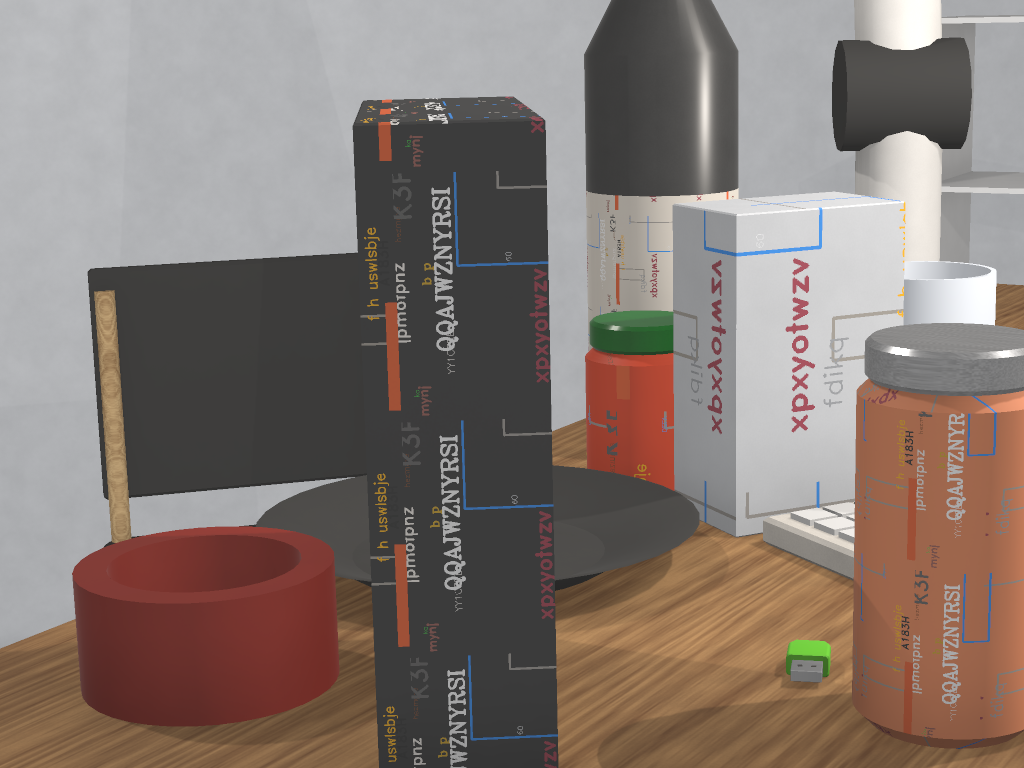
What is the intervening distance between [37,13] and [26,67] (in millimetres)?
100

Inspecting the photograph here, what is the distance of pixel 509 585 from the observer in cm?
60.5

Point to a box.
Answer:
(776, 347)

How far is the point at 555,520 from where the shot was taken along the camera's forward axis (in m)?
0.925

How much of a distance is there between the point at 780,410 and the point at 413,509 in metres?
0.344

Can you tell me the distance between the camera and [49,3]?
331.3 cm

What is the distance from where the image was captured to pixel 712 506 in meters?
0.919

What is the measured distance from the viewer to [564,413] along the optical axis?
3.738m

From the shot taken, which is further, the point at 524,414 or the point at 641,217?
the point at 641,217

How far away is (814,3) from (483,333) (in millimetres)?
3282

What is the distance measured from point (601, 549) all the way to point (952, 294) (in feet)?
0.927

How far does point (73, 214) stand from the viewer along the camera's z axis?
3395 millimetres

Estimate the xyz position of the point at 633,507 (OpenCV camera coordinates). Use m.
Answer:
(0.061, 0.062, 0.911)

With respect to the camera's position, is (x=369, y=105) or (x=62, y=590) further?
(x=62, y=590)

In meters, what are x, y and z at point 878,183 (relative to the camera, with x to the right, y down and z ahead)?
(0.254, -0.139, 1.264)

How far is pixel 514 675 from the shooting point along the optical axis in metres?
0.612

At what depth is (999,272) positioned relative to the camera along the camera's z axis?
3.953m

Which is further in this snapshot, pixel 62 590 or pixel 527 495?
pixel 62 590
